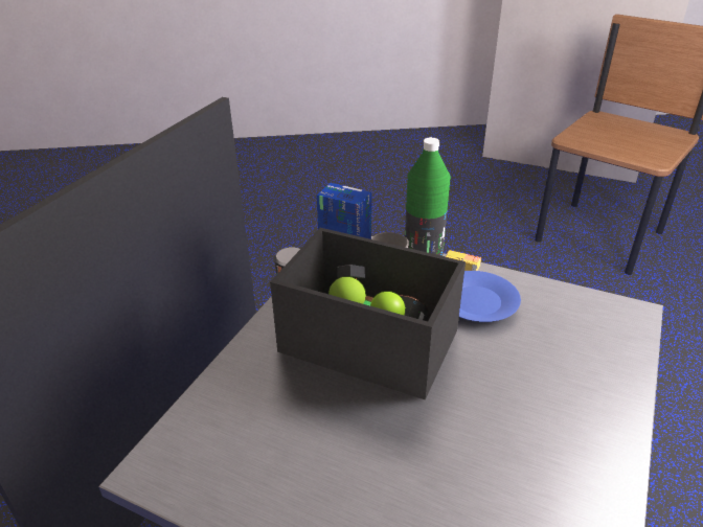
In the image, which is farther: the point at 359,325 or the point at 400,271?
the point at 400,271

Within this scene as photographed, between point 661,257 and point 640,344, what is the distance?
60.54 inches

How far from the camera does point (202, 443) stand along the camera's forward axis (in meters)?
1.005

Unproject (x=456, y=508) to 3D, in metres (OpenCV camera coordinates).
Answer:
(0.155, 0.363, 0.910)

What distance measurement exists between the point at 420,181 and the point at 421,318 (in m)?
0.289

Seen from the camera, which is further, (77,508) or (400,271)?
(77,508)

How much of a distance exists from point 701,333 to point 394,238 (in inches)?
55.88

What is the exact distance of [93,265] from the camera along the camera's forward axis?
47.47 inches

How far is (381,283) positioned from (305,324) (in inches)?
8.01

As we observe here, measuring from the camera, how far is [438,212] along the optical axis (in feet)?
4.213

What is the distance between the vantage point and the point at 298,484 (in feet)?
3.092

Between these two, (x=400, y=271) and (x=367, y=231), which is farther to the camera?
(x=367, y=231)

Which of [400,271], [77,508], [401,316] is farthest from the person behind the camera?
[77,508]

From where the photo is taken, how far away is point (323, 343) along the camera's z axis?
1.114 metres

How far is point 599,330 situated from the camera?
1.229m

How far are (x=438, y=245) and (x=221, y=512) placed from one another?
27.94 inches

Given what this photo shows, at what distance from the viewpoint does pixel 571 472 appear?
962 millimetres

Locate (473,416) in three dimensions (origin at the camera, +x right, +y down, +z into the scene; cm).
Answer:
(20.8, 26.2, 105.2)

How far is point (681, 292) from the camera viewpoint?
7.742ft

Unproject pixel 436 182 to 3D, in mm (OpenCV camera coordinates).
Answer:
(172, -164, 1242)

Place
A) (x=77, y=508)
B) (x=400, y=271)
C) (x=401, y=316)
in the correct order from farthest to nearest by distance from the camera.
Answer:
1. (x=77, y=508)
2. (x=400, y=271)
3. (x=401, y=316)

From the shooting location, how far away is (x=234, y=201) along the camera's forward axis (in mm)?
1626

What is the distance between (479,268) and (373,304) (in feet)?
1.346
